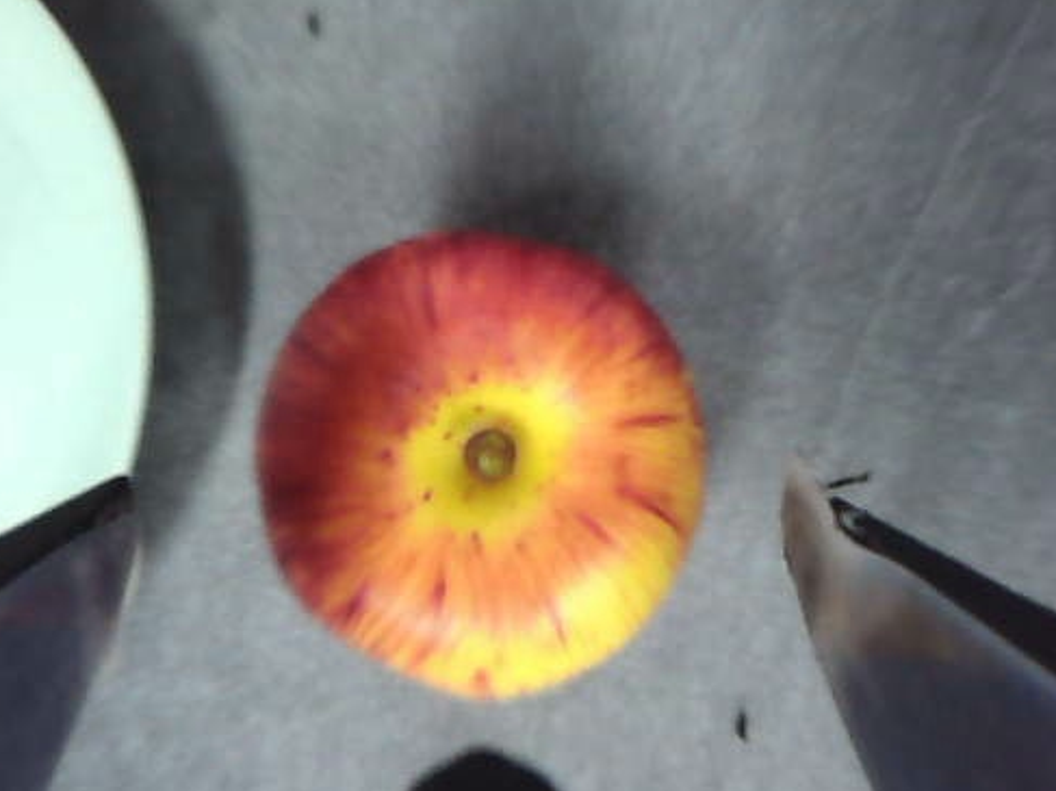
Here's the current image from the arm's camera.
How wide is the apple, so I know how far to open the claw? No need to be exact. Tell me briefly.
7 centimeters wide.
